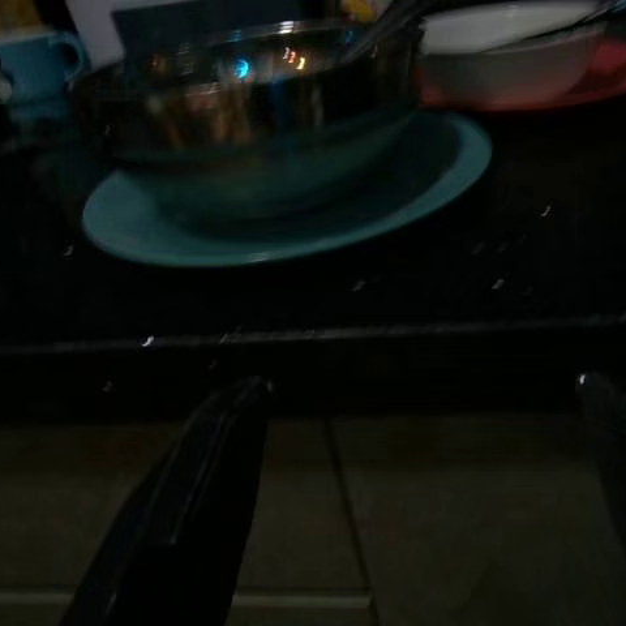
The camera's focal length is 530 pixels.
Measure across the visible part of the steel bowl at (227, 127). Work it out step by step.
Physical size ~ 14.1 cm
Edges: (107, 149), (416, 94)
Apparent size = sqrt((416 - 107)**2 + (149 - 94)**2) = 314 px
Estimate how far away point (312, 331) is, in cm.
19.2
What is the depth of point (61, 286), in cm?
24.3
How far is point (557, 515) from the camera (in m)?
0.284
